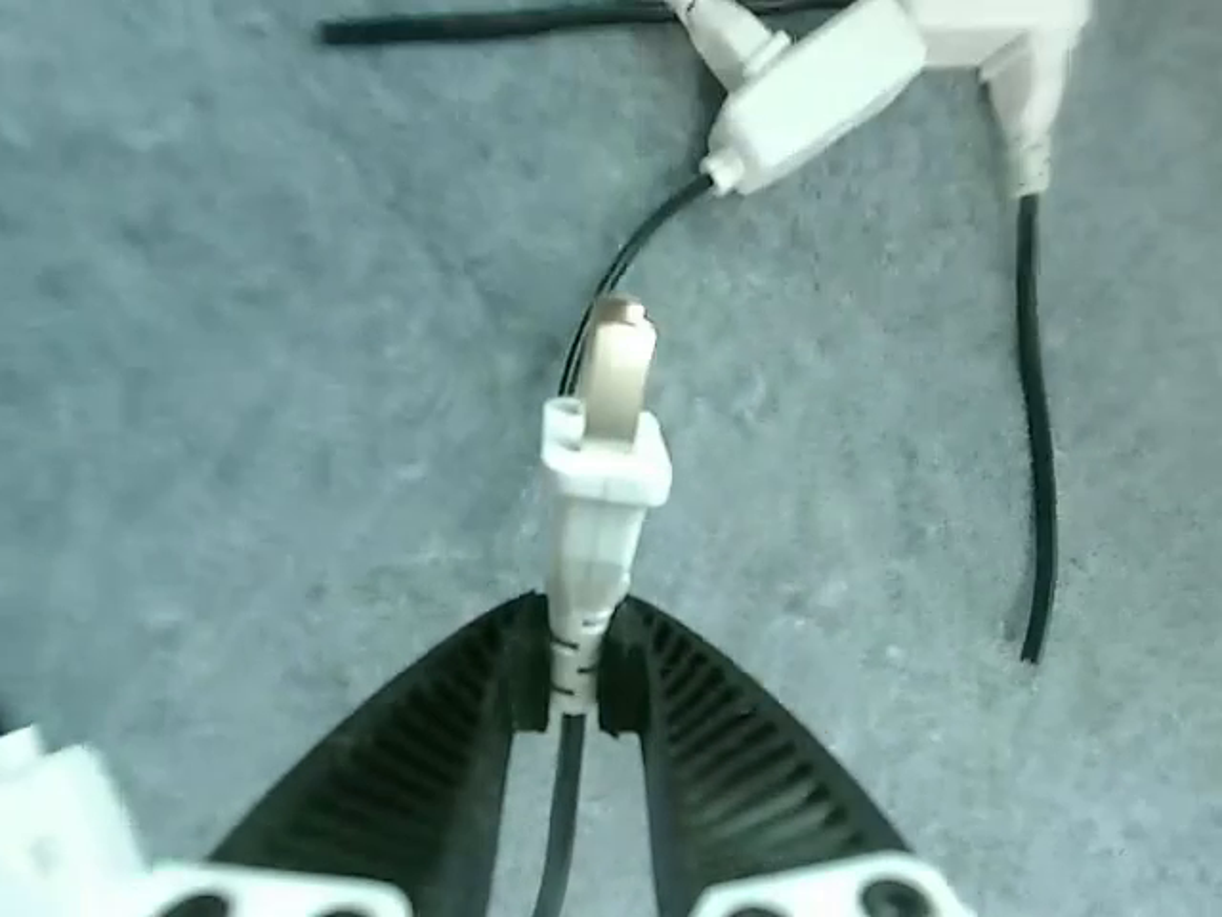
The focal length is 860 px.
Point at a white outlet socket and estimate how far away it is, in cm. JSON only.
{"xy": [812, 86], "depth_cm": 20.1}
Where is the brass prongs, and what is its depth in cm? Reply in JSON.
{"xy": [615, 365], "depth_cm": 9.8}
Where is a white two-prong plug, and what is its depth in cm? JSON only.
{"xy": [608, 480], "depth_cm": 10.2}
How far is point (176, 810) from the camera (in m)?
0.20
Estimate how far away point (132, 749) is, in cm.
19.5
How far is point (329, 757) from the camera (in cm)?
9.1
